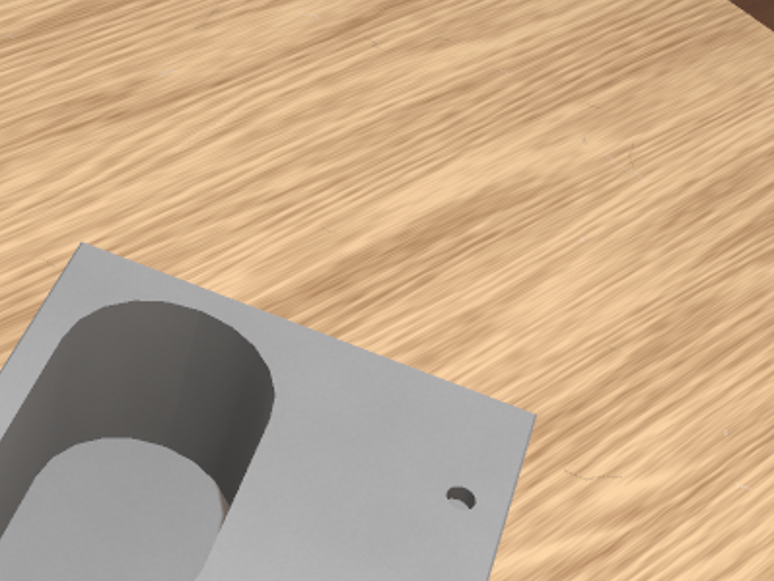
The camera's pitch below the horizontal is 41 degrees.
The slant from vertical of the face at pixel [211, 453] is 0 degrees.
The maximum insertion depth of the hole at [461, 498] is 0.3 centimetres.
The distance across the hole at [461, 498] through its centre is 0.5 centimetres.
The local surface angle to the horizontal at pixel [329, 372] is 0 degrees.
